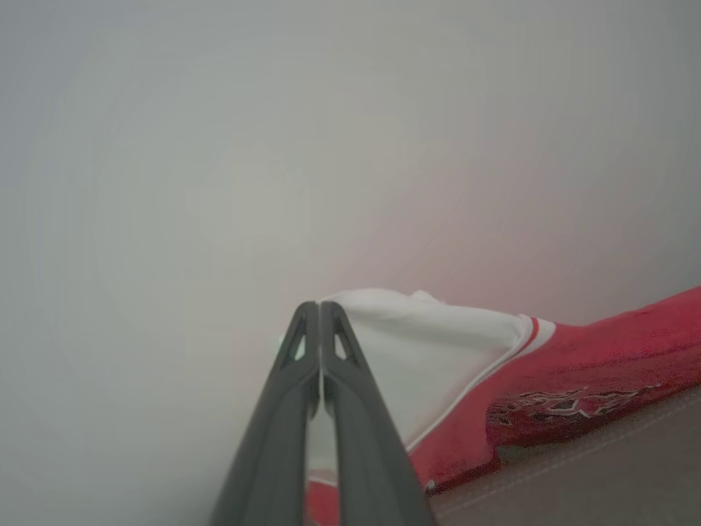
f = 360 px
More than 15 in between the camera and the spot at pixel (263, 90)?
No.

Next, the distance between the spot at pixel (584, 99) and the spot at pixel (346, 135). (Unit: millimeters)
137 mm.

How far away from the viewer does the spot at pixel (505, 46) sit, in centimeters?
24.6 cm.

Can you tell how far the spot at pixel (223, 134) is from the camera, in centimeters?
21.5 cm.

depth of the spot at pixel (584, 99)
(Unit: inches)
8.1 in.

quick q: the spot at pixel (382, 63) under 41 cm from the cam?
Yes.

